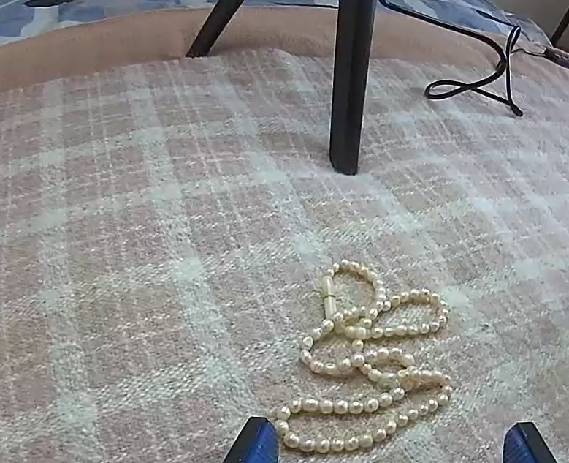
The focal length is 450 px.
<question>Straight-line distance, the black tripod located at (349,70) to pixel (152,272)?</question>
<answer>around 13.0 centimeters</answer>
<question>Is the black tripod located at (349,70) in excess of 50 centimeters from the lens?</question>
<answer>no</answer>
<question>From this vantage point, how far off is pixel (87,311)?</question>
<answer>around 14.0 centimeters</answer>
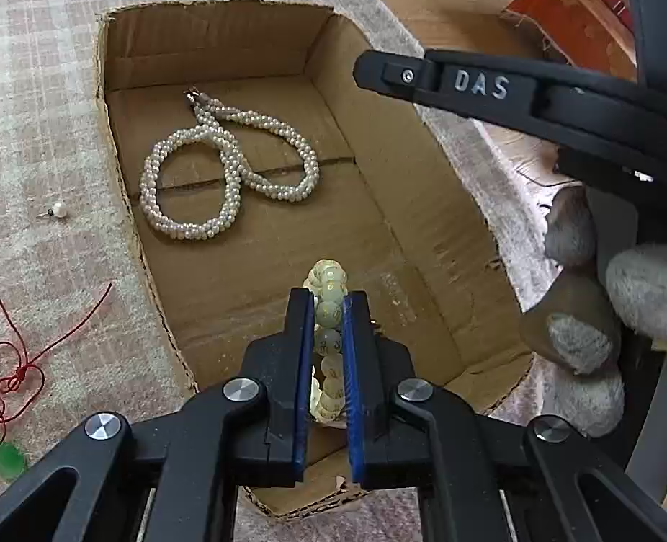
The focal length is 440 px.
<question>Straight-line distance, pixel (569,45) to pixel (498,276)?</question>
<answer>around 148.4 centimeters</answer>
<question>Is pixel (128,470) in excess of 10 centimeters from the lens?</question>
<answer>no</answer>
<question>From this vantage point, how far off is pixel (498,276)?</question>
<answer>around 23.6 centimeters</answer>
